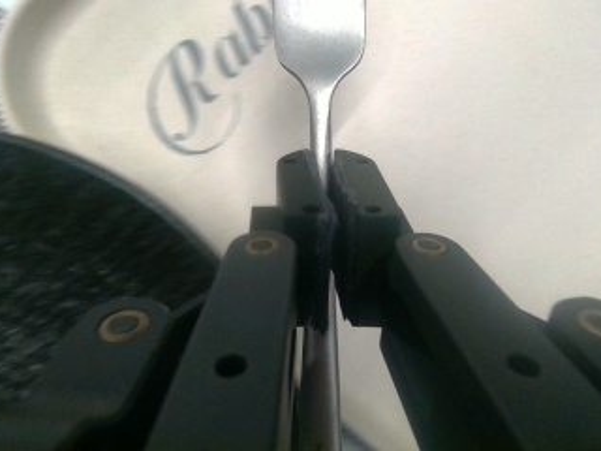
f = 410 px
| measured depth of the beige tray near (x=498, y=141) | 15 centimeters |
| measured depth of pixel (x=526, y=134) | 15 centimeters |
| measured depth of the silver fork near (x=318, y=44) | 11 centimeters |
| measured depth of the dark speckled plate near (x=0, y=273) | 12 centimeters |
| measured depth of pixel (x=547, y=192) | 15 centimeters |
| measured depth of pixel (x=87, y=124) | 13 centimeters |
